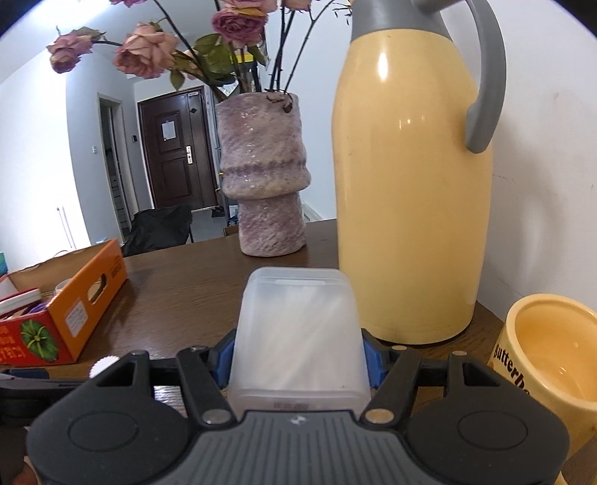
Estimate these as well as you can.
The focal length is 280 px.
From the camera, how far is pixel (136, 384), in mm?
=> Somewhere near 64 mm.
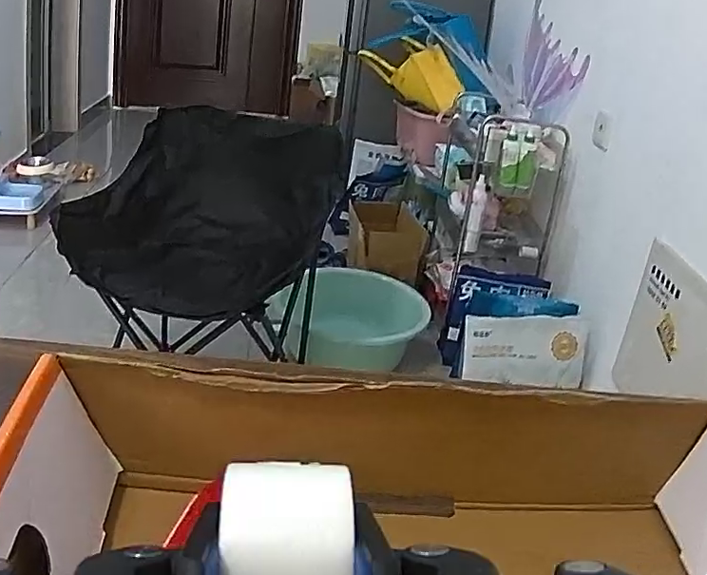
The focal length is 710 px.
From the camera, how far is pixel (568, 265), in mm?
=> Somewhere near 1800 mm.
